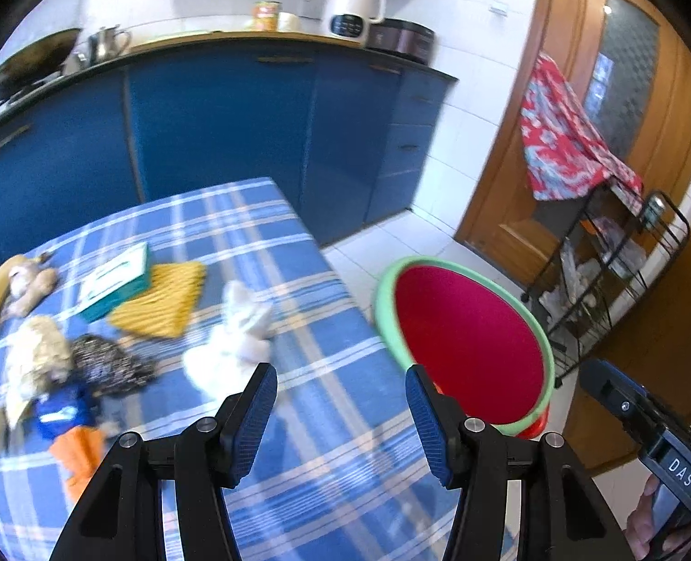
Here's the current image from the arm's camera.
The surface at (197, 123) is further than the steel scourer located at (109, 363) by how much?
Around 13.3 inches
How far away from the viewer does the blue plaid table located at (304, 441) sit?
Around 6.6 inches
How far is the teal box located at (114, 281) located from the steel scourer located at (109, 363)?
Around 3.5 inches
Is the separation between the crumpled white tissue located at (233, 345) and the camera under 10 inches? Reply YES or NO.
YES
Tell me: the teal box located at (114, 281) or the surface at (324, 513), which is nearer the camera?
The surface at (324, 513)
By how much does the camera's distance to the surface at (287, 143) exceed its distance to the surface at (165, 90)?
Around 12.7 inches
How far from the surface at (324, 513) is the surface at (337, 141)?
Around 35.8 inches
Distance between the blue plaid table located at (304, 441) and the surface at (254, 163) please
Around 26.8 inches
